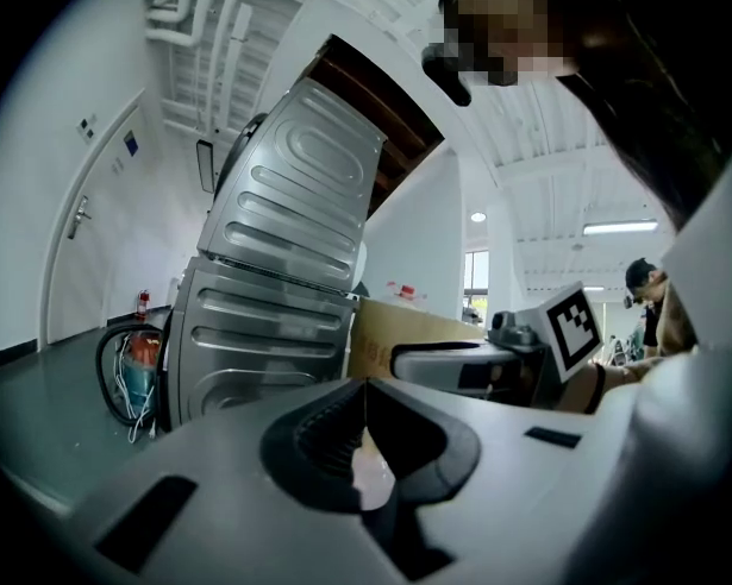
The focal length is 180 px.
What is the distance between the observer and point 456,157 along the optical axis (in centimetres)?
128.3

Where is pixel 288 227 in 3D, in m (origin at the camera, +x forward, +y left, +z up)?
(0.470, 0.220, 0.185)

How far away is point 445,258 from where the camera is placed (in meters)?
1.204

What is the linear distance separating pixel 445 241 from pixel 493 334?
1.225m

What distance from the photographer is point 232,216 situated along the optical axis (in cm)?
37.2

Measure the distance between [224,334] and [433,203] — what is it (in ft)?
5.267

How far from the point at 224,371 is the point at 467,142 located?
2.066 meters

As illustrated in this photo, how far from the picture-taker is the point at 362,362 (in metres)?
0.819

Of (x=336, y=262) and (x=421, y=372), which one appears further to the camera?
(x=336, y=262)

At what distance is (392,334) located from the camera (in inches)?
28.93

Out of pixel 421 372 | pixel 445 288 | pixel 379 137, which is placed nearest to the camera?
pixel 421 372

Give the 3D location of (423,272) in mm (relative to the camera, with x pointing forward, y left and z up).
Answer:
(1318, -433, 149)

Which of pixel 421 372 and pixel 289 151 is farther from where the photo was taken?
pixel 289 151

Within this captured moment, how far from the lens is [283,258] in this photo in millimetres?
466

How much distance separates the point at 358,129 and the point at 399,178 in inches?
44.13

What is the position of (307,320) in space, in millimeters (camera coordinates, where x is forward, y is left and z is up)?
(515, 173, -84)

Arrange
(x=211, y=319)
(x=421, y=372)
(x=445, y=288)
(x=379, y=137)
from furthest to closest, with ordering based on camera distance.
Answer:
1. (x=445, y=288)
2. (x=379, y=137)
3. (x=211, y=319)
4. (x=421, y=372)

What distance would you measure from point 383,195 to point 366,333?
4.917 ft

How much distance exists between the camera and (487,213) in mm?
1798

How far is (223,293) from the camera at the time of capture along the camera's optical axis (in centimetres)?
36.9

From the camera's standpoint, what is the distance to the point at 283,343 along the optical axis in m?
0.469

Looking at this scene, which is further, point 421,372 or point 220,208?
point 220,208

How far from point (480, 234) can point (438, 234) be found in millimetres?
2961
